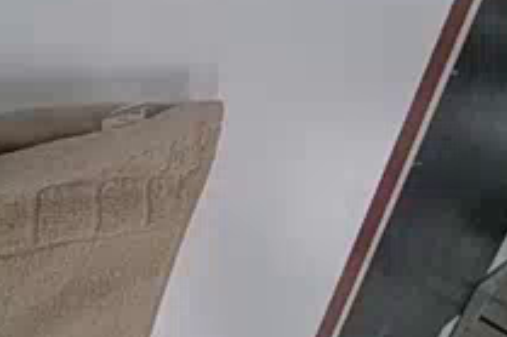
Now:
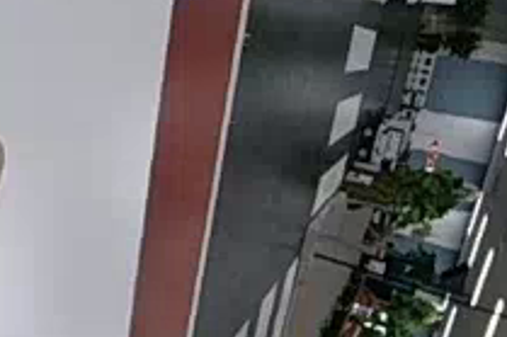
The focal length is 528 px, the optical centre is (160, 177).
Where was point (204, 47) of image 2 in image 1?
hidden
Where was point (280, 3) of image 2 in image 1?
[505, 32]
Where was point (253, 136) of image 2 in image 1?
[436, 181]
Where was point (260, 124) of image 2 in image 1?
[448, 168]
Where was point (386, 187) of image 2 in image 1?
out of view
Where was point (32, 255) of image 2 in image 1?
out of view
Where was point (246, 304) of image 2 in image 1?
out of view
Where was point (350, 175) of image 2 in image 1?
out of view
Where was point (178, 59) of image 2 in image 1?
hidden
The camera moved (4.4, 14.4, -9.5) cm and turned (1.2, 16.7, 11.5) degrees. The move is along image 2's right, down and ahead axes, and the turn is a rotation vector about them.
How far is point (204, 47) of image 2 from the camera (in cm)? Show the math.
In image 1: hidden, so can't triangulate
Estimated depth ~ 282.7 cm
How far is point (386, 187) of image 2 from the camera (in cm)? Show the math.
In image 1: out of view, so can't triangulate
Estimated depth ~ 869.4 cm
